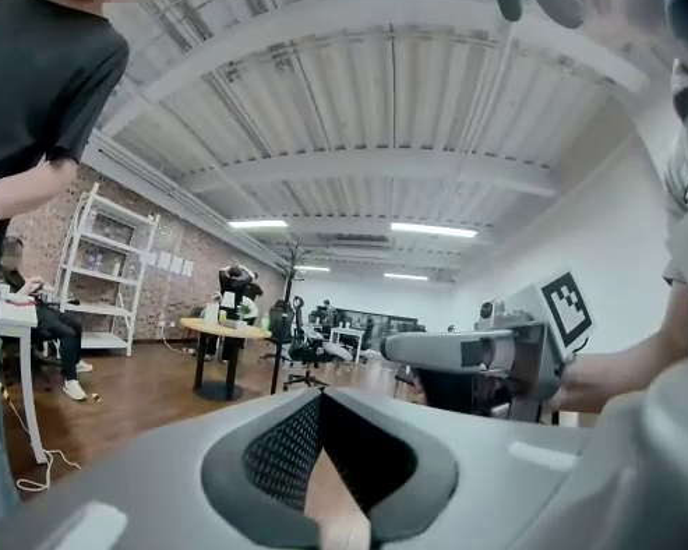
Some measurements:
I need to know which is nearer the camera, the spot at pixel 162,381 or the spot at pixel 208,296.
The spot at pixel 162,381.
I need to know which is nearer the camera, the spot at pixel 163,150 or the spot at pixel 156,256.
The spot at pixel 163,150.
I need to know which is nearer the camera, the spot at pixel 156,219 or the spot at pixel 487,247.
The spot at pixel 156,219.
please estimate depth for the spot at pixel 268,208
13.3 feet.
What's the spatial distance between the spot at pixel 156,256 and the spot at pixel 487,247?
20.3 feet.
